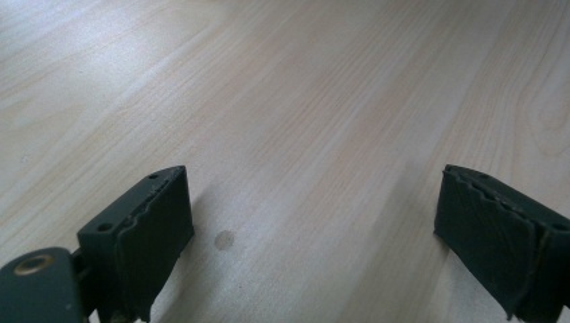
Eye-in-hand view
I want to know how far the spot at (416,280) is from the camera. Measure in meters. 0.09 m
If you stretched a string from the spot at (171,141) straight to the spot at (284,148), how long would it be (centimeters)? 4 cm
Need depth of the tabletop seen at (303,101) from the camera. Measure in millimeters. 125 mm
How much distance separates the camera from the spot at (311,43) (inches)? 6 in
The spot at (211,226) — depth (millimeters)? 100 mm
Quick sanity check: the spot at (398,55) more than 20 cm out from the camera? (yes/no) No
